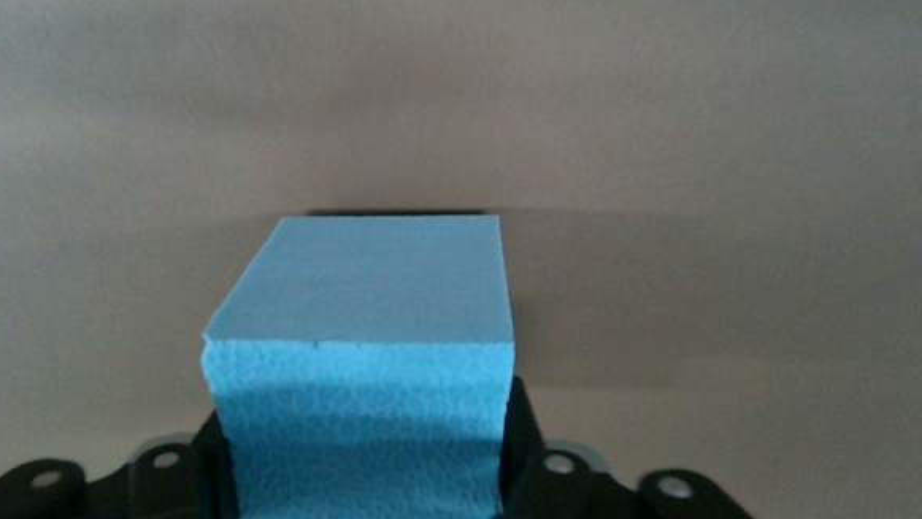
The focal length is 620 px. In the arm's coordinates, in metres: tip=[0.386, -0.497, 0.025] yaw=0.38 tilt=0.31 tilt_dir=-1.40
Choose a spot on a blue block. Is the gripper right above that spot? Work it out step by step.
Blue block: at (359, 348)
Going straight down, the gripper lands at: (380, 428)
Error right in the image ≈ 0.003 m
Error up in the image ≈ 0.053 m
Image right, in the arm's axes = (cos(yaw), sin(yaw)) = (cos(0.38), sin(0.38)) = (0.929, 0.371)
Image up, in the arm's axes = (-sin(yaw), cos(yaw)) = (-0.371, 0.929)
Move = error right × image right + error up × image up = 0.003 × (0.929, 0.371) + 0.053 × (-0.371, 0.929) = (-0.017, 0.050) m
Target = tip + move = (0.386, -0.497) + (-0.017, 0.050) = (0.369, -0.447) m
Length of the move = √((-0.017)² + 0.050²) = 0.053 m
Lined up (within 0.02 m)? 0.053 ≥ 0.02, so no
